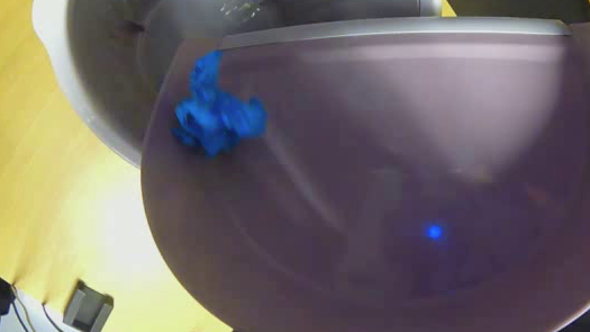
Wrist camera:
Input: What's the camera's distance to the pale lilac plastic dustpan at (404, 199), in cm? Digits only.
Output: 15.4
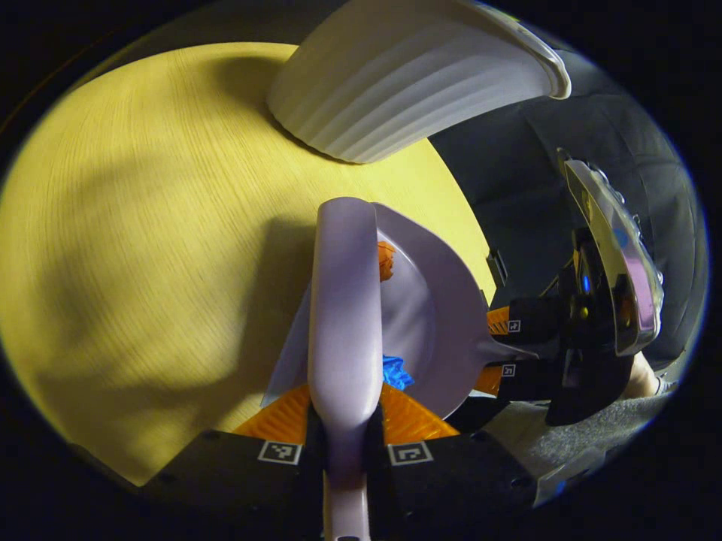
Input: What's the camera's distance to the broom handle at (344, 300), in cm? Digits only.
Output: 11.9
